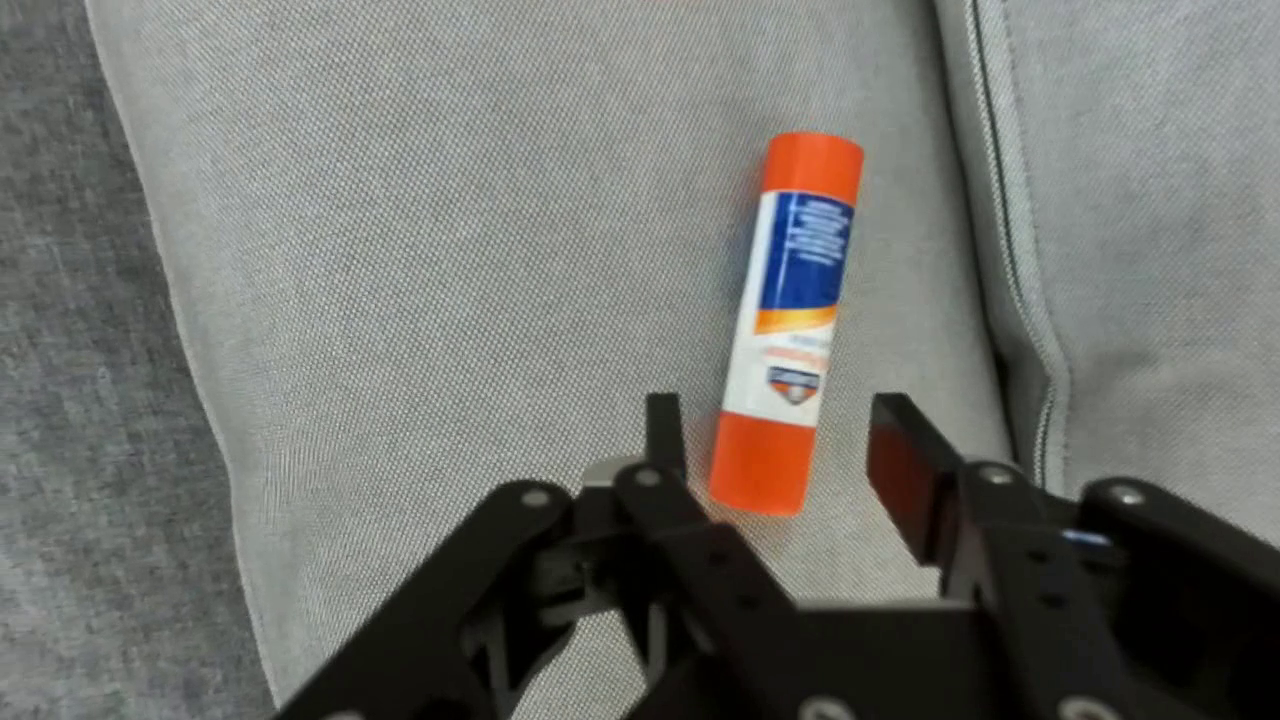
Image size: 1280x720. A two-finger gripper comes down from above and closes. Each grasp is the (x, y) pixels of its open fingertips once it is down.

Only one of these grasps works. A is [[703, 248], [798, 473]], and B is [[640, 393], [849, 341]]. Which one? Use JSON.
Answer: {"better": "B", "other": "slips"}

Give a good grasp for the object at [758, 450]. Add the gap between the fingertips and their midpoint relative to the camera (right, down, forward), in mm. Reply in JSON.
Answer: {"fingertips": [[648, 332], [847, 373]], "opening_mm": 72, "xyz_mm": [32, -3, 215]}

